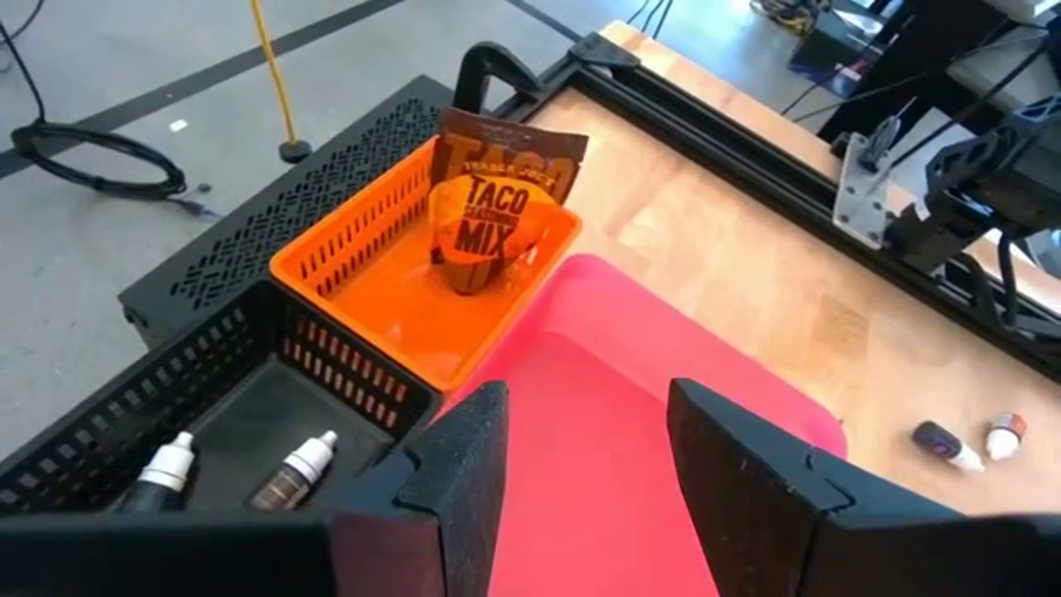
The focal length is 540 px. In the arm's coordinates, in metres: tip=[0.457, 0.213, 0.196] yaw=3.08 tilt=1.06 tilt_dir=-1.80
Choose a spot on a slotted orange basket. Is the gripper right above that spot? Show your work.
Slotted orange basket: at (358, 284)
Going straight down, the gripper lands at: (441, 590)
Error right in the image ≈ -0.071 m
Error up in the image ≈ 0.162 m
Image right, in the arm's axes = (cos(yaw), sin(yaw)) = (cos(3.08), sin(3.08)) = (-0.998, 0.062)
Image up, in the arm's axes = (-sin(yaw), cos(yaw)) = (-0.062, -0.998)
Move = error right * image right + error up * image up = -0.071 * (-0.998, 0.062) + 0.162 * (-0.062, -0.998) = (0.061, -0.166) m
Target = tip + move = (0.457, 0.213) + (0.061, -0.166) = (0.518, 0.047) m
Length of the move = sqrt(0.061^2 + (-0.166)^2) = 0.177 m
Lined up (within 0.02 m)? 0.177 >= 0.02, so no
